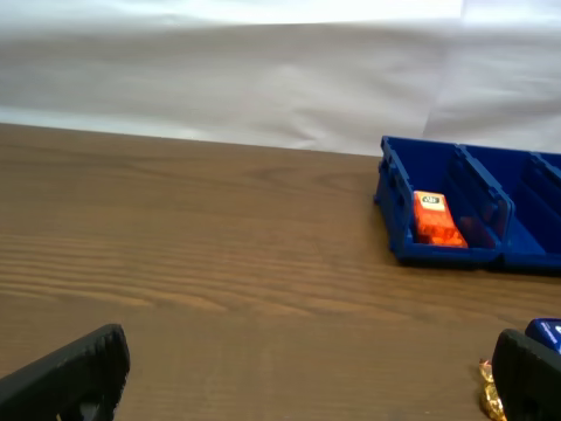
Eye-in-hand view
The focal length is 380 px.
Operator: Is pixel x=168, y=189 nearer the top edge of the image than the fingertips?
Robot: Yes
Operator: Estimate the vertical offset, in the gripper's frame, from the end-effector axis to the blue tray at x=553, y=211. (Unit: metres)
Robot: Down: 0.118 metres
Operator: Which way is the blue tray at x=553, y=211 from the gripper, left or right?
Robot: Right
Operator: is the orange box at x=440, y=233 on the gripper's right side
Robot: Yes
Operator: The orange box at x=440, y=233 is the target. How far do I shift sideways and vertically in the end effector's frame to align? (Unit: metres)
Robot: Right: 0.124 metres and down: 0.120 metres
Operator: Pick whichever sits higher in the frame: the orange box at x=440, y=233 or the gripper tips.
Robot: The orange box at x=440, y=233
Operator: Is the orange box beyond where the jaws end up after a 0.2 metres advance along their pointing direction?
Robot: Yes
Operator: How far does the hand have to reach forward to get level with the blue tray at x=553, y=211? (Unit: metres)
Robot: Around 0.333 metres
